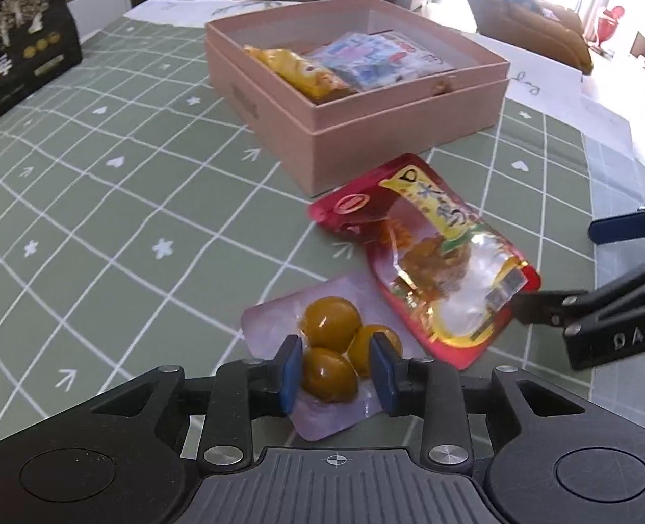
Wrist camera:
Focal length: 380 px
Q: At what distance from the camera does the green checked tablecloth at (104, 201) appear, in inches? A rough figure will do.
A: 10 inches
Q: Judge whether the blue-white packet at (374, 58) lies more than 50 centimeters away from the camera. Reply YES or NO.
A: NO
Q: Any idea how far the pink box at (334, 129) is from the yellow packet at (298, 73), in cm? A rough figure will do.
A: 5 centimeters
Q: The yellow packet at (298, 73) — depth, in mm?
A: 228 millimeters
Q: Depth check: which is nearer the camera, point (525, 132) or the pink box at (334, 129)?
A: The pink box at (334, 129)
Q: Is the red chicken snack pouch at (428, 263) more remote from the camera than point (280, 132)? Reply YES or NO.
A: NO
